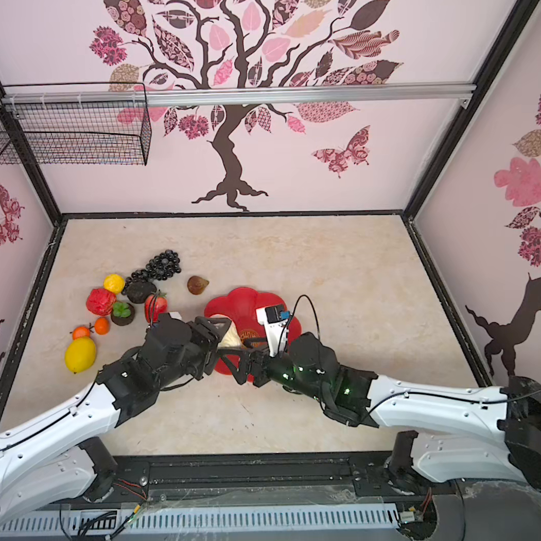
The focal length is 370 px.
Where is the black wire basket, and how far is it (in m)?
(19, 134), 1.002 m
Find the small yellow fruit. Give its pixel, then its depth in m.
(114, 282), 1.011 m
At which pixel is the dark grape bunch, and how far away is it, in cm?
(166, 265), 105.8 cm
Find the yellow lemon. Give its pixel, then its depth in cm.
(80, 353), 88.8 cm
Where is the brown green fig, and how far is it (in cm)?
(195, 284), 101.6 cm
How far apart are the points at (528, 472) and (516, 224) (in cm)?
59.7
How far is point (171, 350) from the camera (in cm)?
58.7
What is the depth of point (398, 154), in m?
1.14
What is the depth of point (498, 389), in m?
0.48
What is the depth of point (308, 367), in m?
0.58
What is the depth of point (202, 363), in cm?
69.5
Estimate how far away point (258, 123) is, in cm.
104.6
